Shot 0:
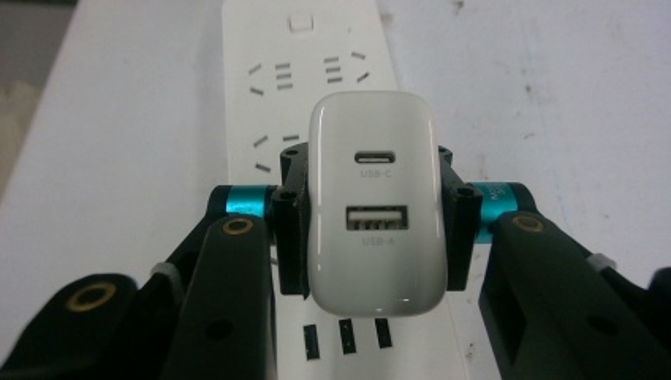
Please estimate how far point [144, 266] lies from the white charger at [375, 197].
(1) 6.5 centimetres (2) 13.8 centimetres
(2)

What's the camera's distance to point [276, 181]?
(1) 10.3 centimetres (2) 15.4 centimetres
(2)

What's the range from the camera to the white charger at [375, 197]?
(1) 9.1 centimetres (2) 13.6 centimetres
(1)

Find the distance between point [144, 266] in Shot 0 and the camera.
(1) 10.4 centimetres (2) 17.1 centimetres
(2)

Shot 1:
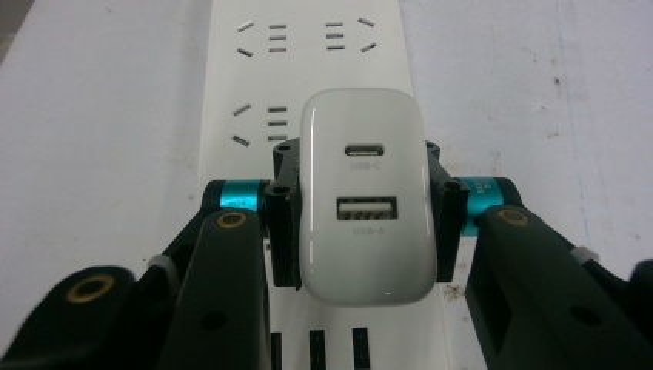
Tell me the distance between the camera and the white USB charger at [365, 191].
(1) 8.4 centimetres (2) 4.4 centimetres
(1)

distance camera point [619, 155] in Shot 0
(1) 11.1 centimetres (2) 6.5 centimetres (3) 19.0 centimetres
(3)

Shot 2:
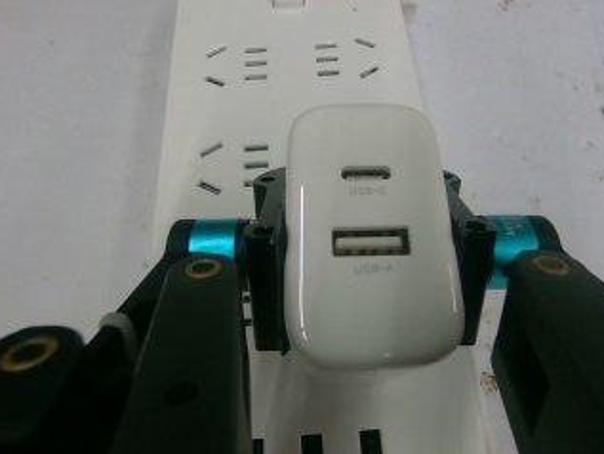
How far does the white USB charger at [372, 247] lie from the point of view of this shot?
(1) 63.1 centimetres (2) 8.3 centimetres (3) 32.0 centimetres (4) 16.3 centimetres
(2)

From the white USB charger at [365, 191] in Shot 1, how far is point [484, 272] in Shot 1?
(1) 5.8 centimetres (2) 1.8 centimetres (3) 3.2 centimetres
(3)

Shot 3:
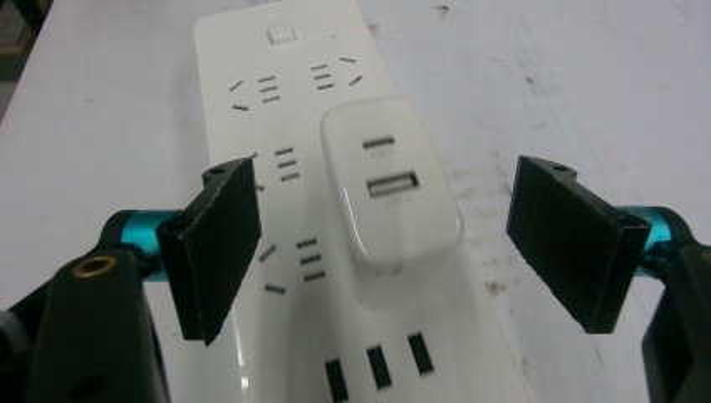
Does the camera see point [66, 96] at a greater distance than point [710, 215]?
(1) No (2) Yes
(2)

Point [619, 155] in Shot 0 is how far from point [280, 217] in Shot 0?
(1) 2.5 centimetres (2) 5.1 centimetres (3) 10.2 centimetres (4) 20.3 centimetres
(4)

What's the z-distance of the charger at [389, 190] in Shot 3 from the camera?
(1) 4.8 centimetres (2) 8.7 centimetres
(2)

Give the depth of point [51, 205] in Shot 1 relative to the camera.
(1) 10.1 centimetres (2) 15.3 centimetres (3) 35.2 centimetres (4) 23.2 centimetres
(2)

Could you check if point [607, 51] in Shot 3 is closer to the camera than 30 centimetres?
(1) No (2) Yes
(2)

